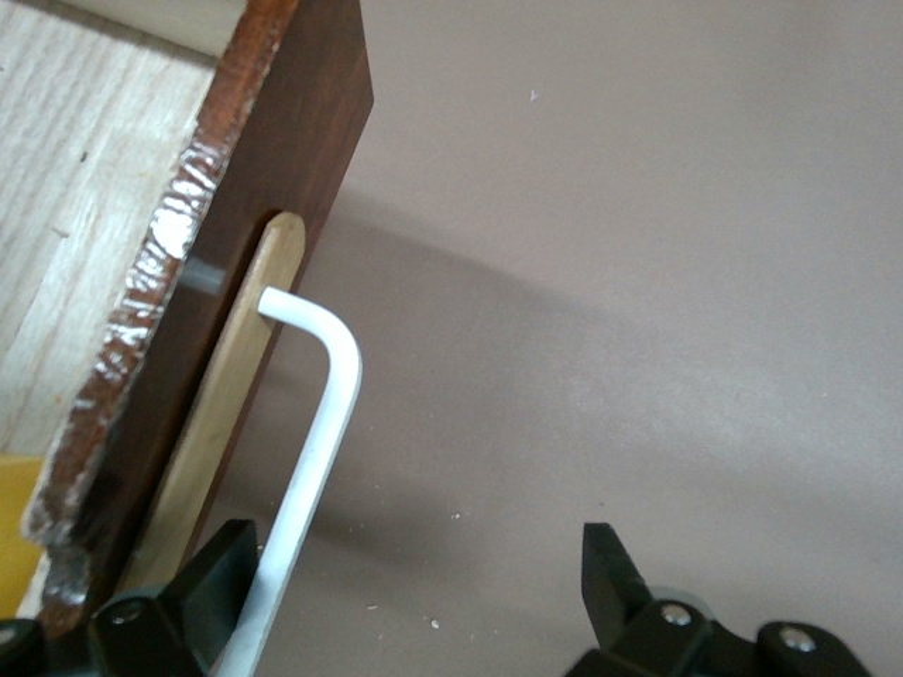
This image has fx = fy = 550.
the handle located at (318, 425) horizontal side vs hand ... left
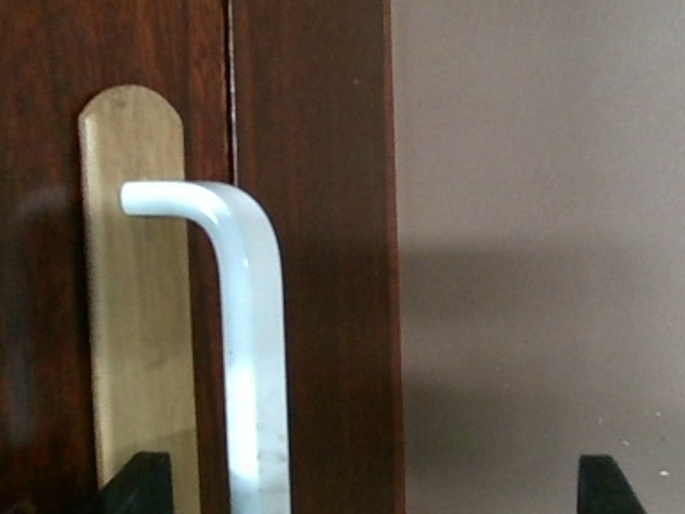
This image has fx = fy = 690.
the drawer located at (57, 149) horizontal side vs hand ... left
